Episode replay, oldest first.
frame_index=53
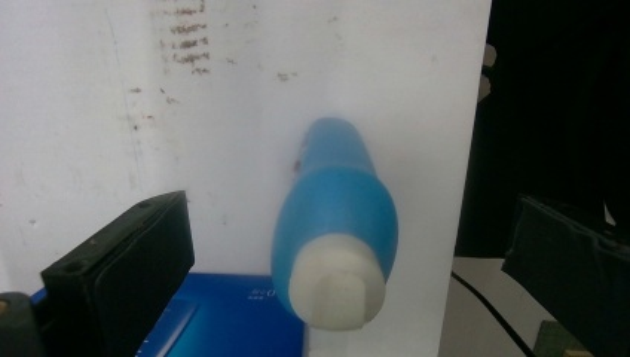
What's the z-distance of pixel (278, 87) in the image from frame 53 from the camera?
26.9 centimeters
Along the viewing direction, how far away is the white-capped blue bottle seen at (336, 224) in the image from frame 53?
11.7 centimeters
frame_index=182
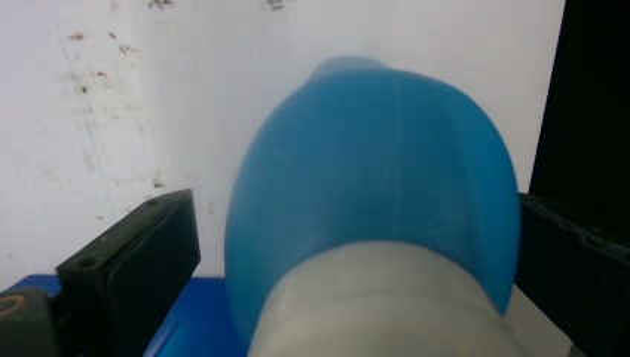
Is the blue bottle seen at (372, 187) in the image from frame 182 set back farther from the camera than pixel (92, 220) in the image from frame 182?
no
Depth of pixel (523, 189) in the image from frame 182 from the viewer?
21.5 centimeters
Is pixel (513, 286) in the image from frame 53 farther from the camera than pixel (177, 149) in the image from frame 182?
yes
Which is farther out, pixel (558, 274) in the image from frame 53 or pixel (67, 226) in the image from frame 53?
pixel (67, 226) in the image from frame 53
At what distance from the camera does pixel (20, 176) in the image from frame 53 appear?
29.7 centimeters
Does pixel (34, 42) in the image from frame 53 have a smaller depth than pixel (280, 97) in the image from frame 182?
no
